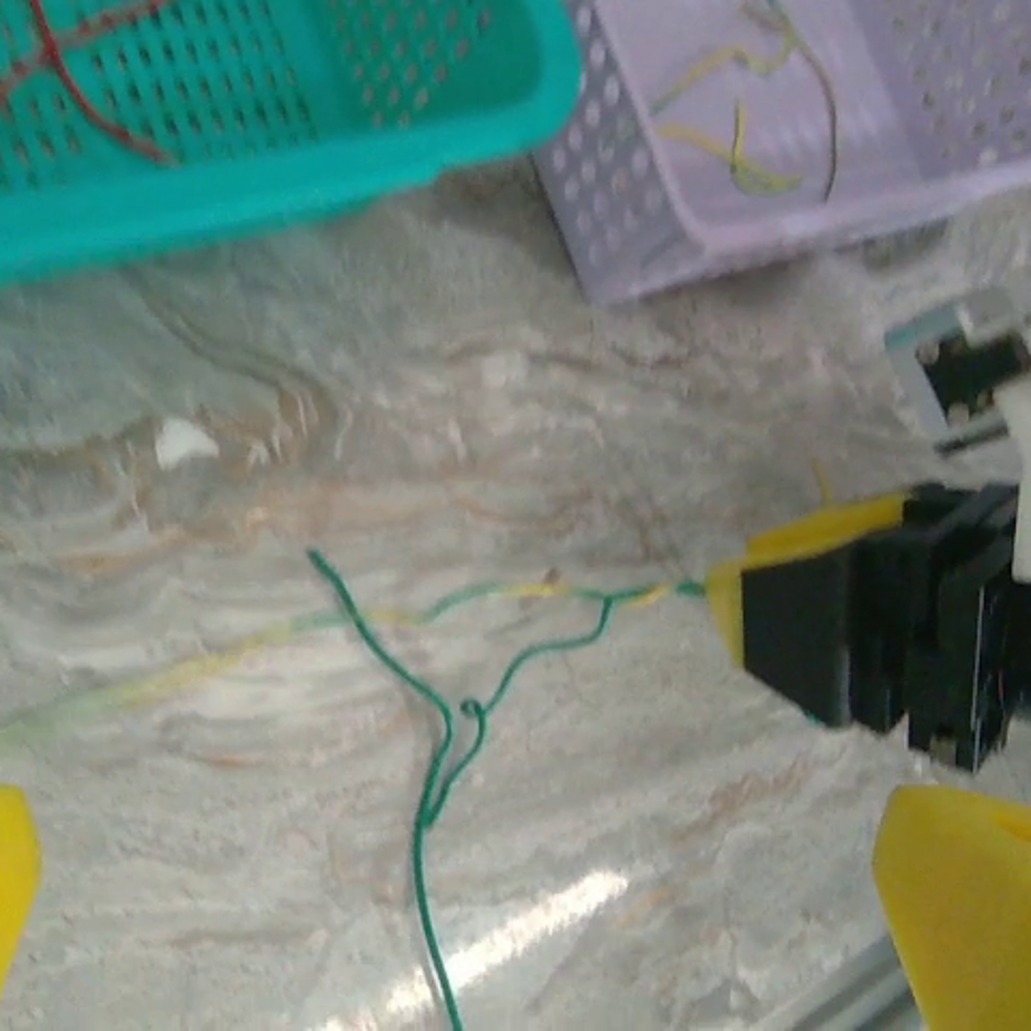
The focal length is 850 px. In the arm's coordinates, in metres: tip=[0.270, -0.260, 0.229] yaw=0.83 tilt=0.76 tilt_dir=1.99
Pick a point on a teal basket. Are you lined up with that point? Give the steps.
Teal basket: at (175, 205)
Where the gripper would land if it went straight down: (236, 757)
Offset right in the image: about -0.034 m
Offset up in the image: about 0.137 m
Image right, in the arm's axes = (cos(yaw), sin(yaw)) = (cos(0.83), sin(0.83)) = (0.675, 0.738)
Image up, in the arm's axes = (-sin(yaw), cos(yaw)) = (-0.738, 0.675)
Move = offset right * image right + offset up * image up = -0.034 * (0.675, 0.738) + 0.137 * (-0.738, 0.675) = (-0.124, 0.067) m
New position = tip + move = (0.270, -0.260) + (-0.124, 0.067) = (0.146, -0.193) m
Length of the move = sqrt((-0.124)^2 + 0.067^2) = 0.141 m
Lined up (within 0.02 m)? 0.141 >= 0.02, so no
